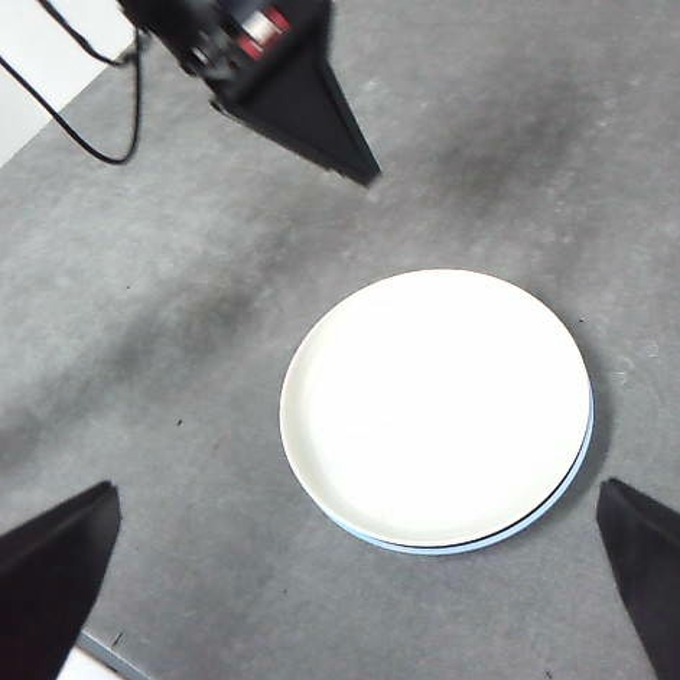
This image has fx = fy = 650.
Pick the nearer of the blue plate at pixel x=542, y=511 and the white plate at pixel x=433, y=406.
blue plate
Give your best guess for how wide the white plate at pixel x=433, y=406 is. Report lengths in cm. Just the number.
20.4
